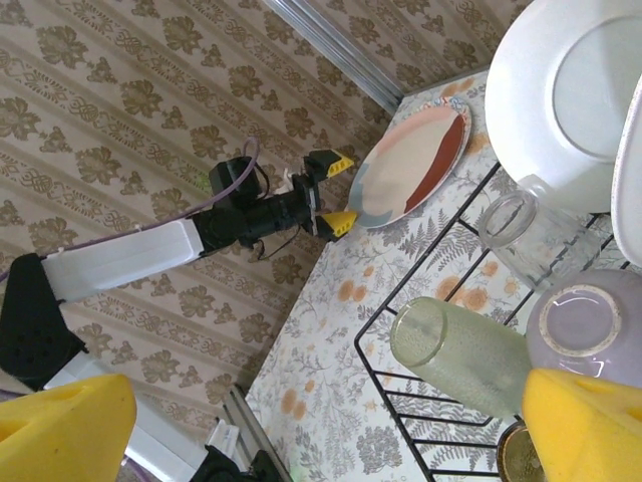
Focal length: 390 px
Down or up — which way should the gripper shift in the frame to retreat from the white plate seen at (x=567, y=62)?
A) up B) down
-> B
Which direction, right or left, takes the gripper farther from the white plate seen at (x=567, y=62)?
A) left B) right
-> A
Using the white plate seen at (x=567, y=62) as the anchor, which vertical direction in the image is the dish rack seen at (x=477, y=422)? Select up or down.
A) up B) down
-> B
Which lateral direction should the dish rack seen at (x=477, y=422) be displaced in so that it is horizontally centred in the frame, the camera remaining stationary?
A) left B) right
-> A
